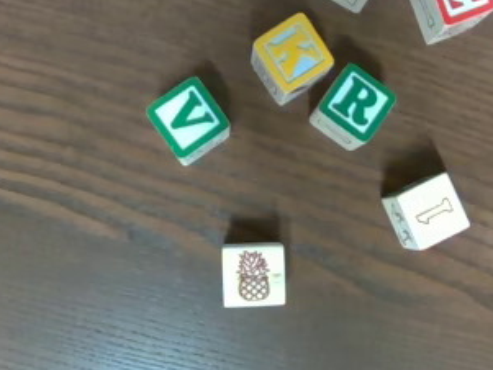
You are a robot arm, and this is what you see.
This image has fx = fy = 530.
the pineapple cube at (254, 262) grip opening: 3.0 cm.
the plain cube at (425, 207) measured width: 3.4 cm.
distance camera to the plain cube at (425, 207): 26.5 cm.
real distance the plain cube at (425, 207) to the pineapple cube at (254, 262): 8.9 cm.
